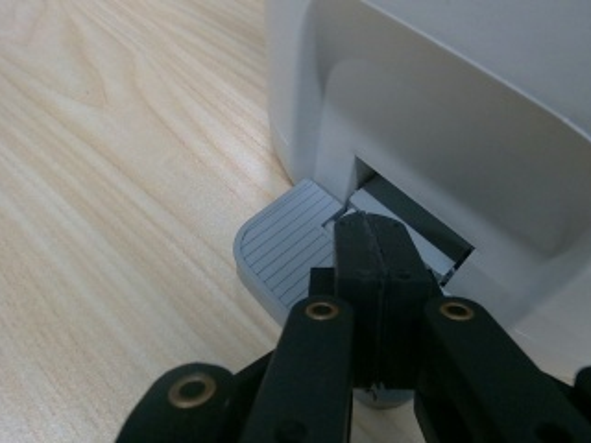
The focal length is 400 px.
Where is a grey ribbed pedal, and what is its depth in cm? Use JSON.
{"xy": [283, 244], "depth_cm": 11.3}
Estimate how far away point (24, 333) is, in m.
0.102
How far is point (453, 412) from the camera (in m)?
0.066
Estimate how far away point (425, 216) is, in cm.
9.9
